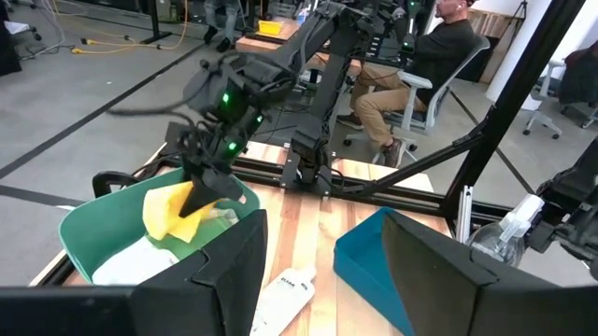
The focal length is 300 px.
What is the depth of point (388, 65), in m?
1.940
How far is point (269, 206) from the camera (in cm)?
70.5
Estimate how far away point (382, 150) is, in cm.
227.1
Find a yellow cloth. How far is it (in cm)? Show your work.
Pixel: (164, 199)
Edge pixels: (154, 238), (191, 182)
Span in the image = sqrt((191 - 154)^2 + (238 - 182)^2) = 67 px
Physical span: about 10.3 cm
Depth = focal length * physical span / span in the image = 300 * 10.3 / 67 = 46.1 cm
